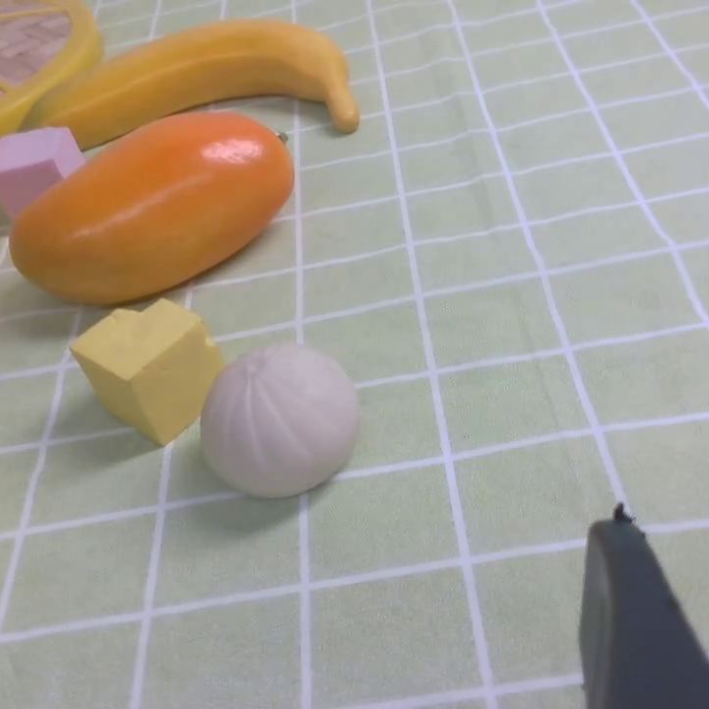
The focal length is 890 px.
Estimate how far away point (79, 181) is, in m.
0.36
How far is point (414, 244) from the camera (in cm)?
37.7
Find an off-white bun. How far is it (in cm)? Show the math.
Location: (282, 402)
Edges: (201, 425), (359, 416)
Apparent span = sqrt((359 - 201)^2 + (425 - 416)^2) = 158 px
Real span: about 4.9 cm
Distance from the camera = focal length * real span / apparent span = 890 * 4.9 / 158 = 27.6 cm
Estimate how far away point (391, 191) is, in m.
0.41
